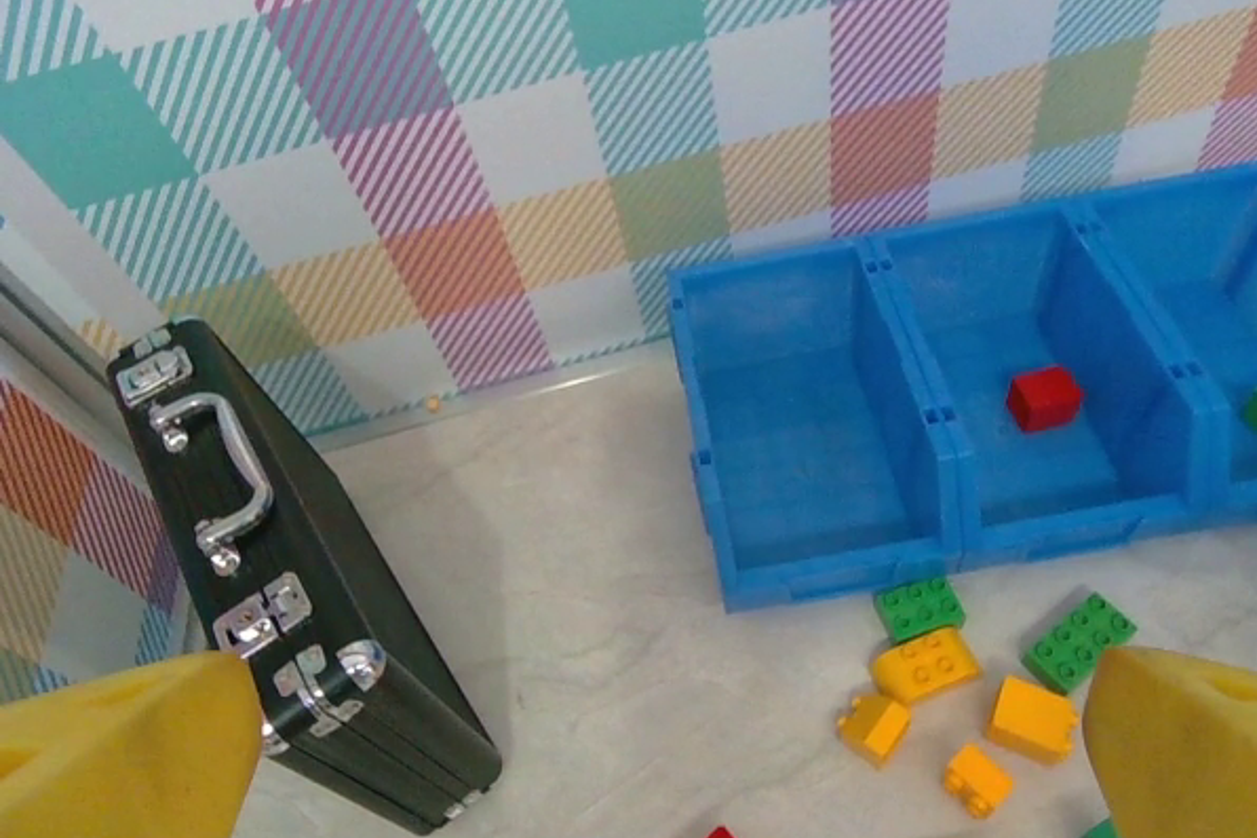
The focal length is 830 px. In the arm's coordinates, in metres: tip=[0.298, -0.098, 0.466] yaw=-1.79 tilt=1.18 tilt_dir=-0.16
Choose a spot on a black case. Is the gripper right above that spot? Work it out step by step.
Black case: pixel (298, 594)
Going straight down, the gripper lands: below the image
Gap right in the image: about -0.198 m
Gap up in the image: about 0.140 m
Image right, in the arm's axes = (cos(yaw), sin(yaw)) = (cos(-1.79), sin(-1.79)) = (-0.217, -0.976)
Image up, in the arm's axes = (-sin(yaw), cos(yaw)) = (0.976, -0.217)
Move = gap right * image right + gap up * image up = -0.198 * (-0.217, -0.976) + 0.140 * (0.976, -0.217) = (0.180, 0.163) m
New position = tip + move = (0.298, -0.098) + (0.180, 0.163) = (0.478, 0.065) m
Length of the move = sqrt(0.180^2 + 0.163^2) = 0.243 m
Lined up (within 0.02 m)? 0.243 >= 0.02, so no
